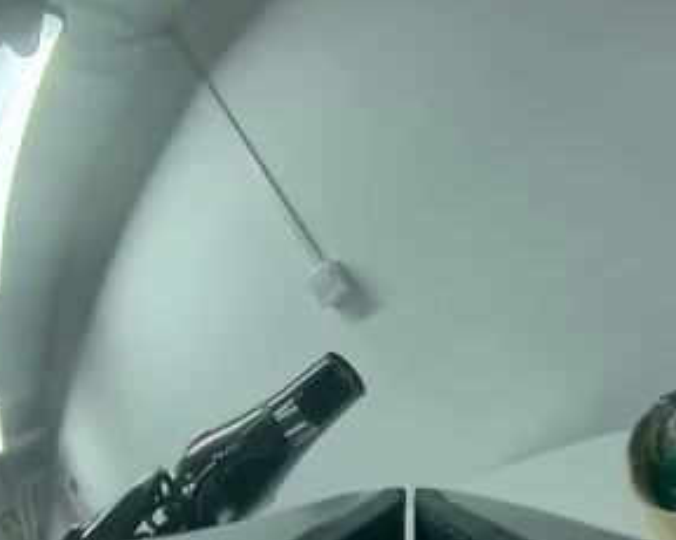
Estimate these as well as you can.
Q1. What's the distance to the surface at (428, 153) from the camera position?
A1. About 0.738 m

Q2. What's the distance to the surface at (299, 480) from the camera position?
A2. About 1.015 m

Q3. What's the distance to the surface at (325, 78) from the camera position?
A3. About 0.889 m

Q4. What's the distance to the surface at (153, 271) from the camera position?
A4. About 1.401 m

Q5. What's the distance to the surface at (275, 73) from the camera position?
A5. About 0.988 m

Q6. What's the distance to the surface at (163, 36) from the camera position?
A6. About 1.288 m

